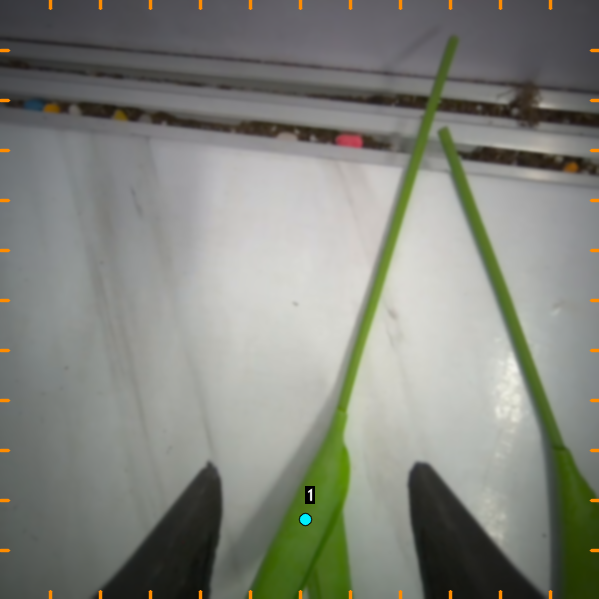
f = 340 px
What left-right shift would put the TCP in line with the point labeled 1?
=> Left 0.4 centimeters.
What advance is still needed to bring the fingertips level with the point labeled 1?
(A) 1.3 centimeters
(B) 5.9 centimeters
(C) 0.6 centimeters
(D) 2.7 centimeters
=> (D) 2.7 centimeters
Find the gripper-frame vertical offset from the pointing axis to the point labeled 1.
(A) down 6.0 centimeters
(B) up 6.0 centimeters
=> (A) down 6.0 centimeters
